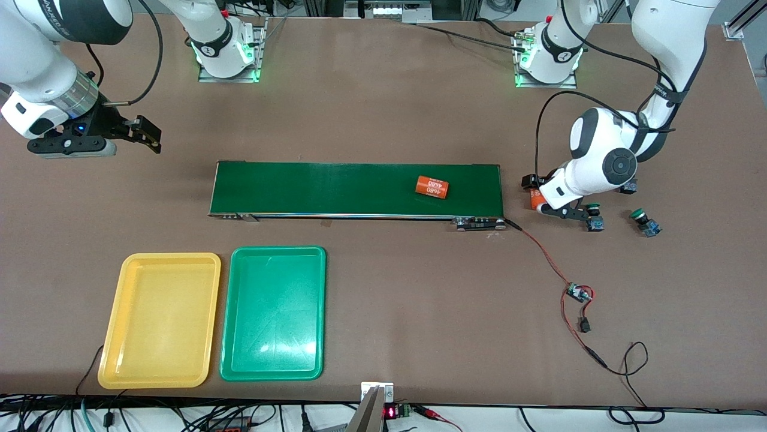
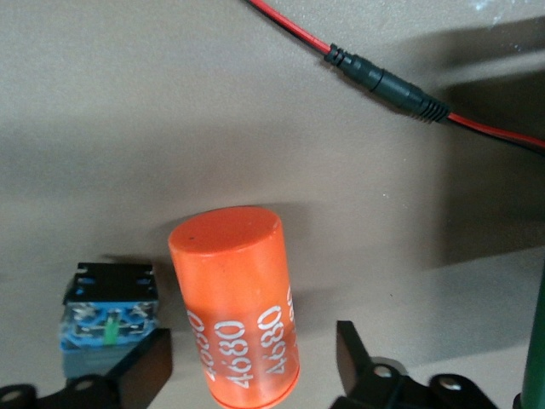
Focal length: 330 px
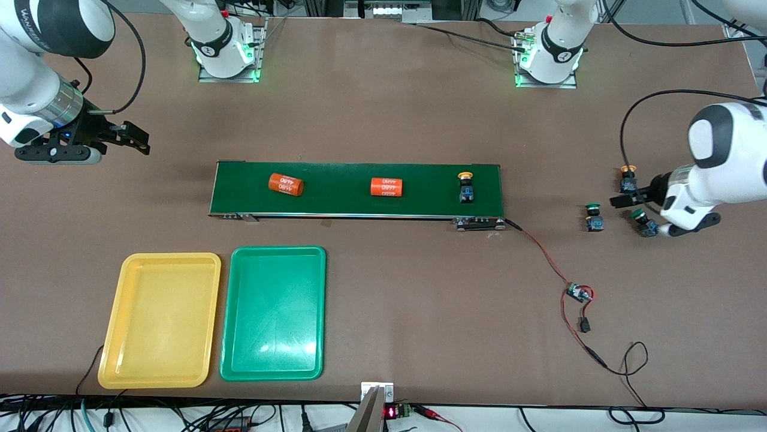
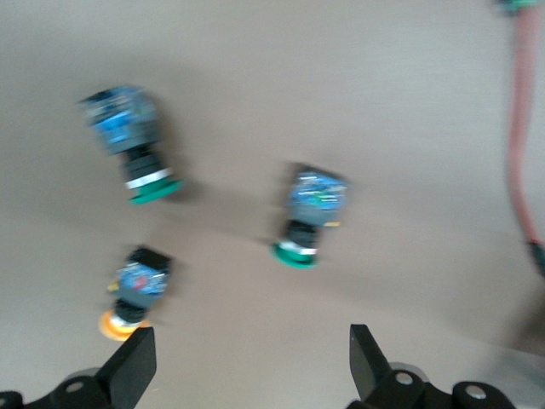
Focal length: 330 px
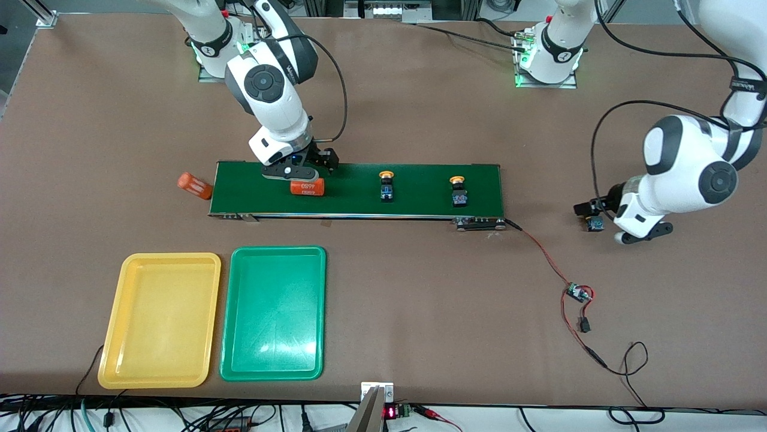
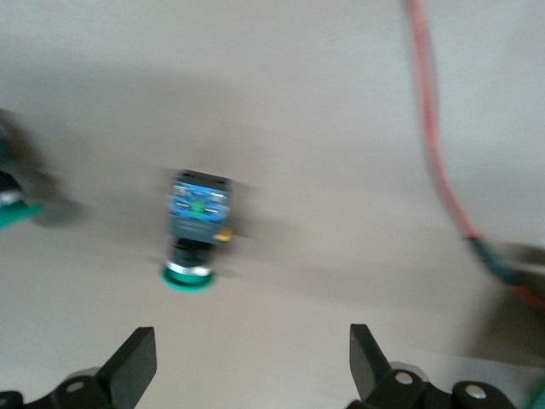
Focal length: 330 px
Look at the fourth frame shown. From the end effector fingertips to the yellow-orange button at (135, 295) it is 15.7 cm.
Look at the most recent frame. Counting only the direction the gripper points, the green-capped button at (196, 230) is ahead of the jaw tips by 5.6 cm.
